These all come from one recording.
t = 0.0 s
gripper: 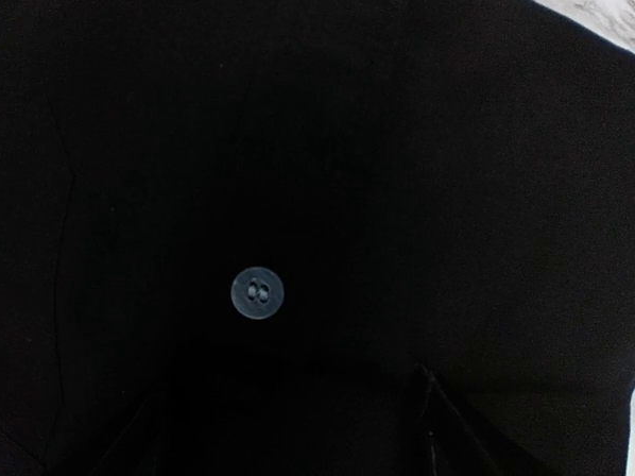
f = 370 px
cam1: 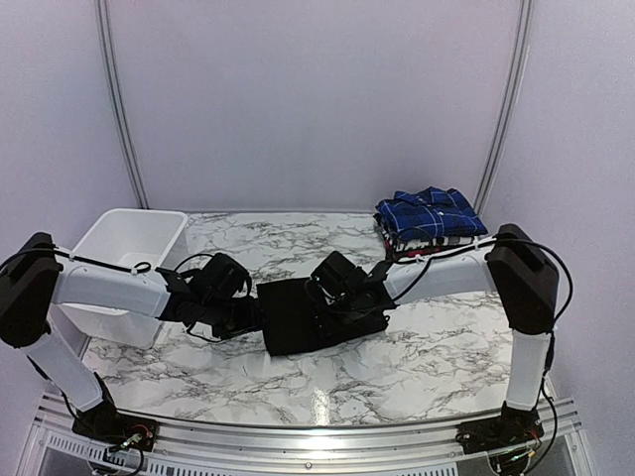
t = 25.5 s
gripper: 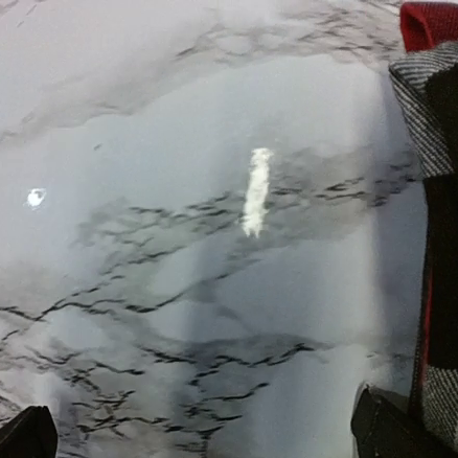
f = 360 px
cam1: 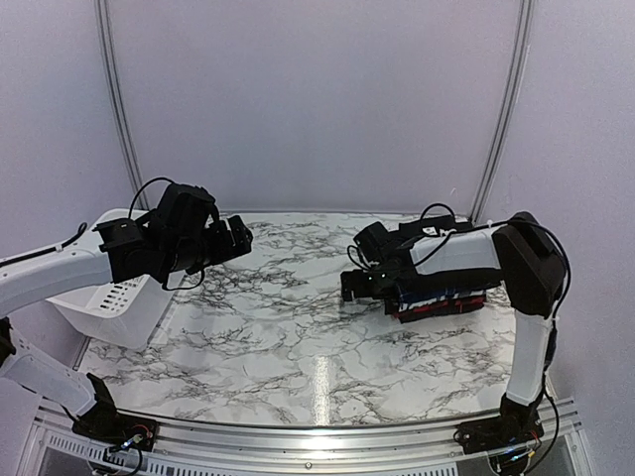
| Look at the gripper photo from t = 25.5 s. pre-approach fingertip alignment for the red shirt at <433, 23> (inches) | right: 2.1, up: 4.3 |
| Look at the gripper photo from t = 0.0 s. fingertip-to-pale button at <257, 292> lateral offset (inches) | left: 0.3 |
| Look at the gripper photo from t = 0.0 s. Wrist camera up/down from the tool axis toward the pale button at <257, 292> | up |
